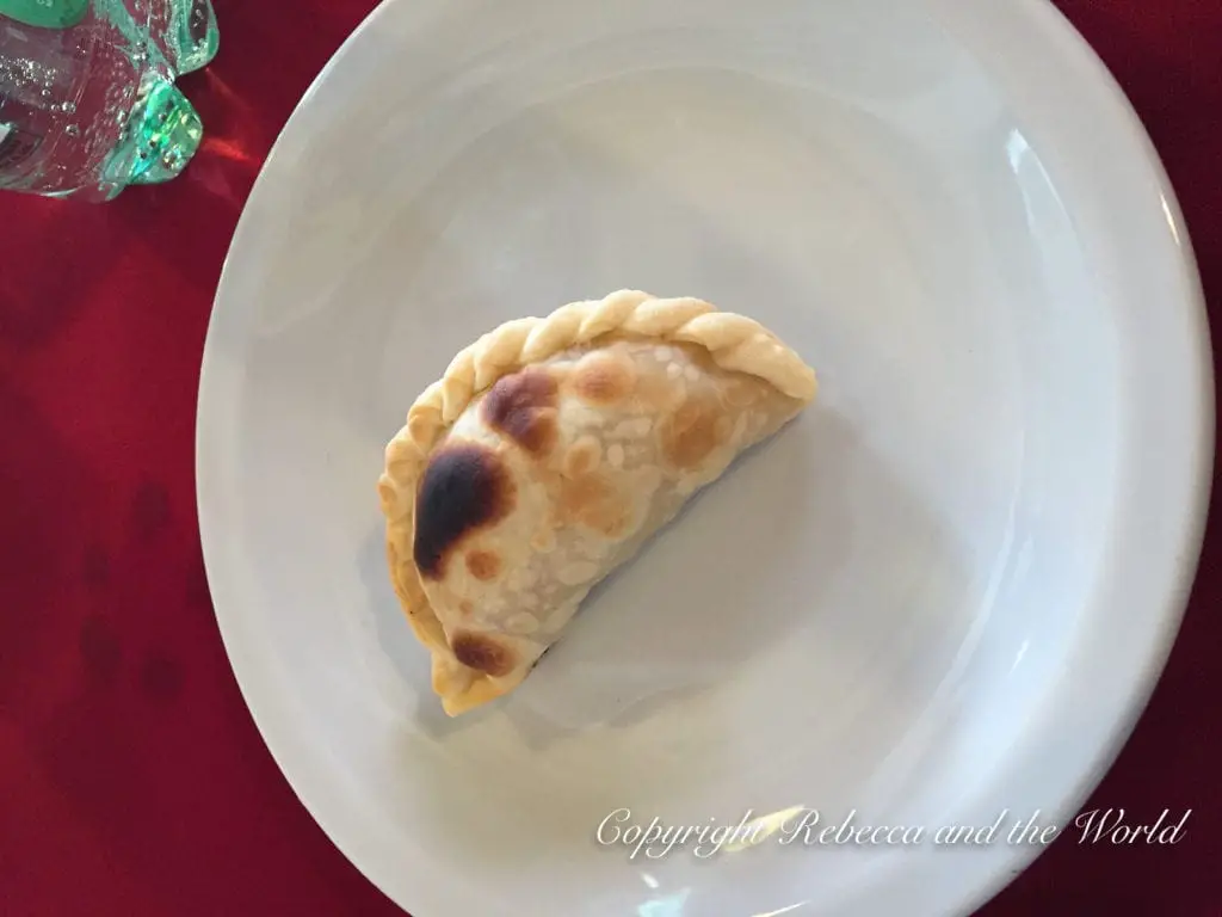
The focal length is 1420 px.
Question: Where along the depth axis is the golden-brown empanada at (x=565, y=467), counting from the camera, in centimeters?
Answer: 34.7 cm

